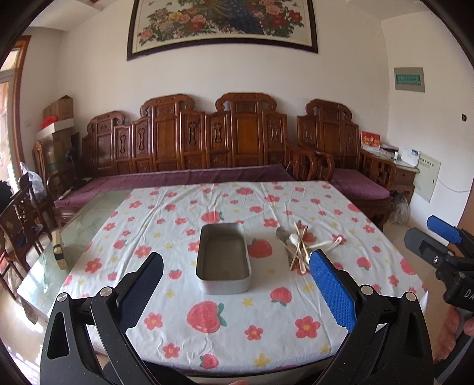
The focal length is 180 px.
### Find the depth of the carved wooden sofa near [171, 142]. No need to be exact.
57 inches.

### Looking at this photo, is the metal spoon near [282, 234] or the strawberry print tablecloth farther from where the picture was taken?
The metal spoon.

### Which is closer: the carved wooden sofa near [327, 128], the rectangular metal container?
The rectangular metal container.

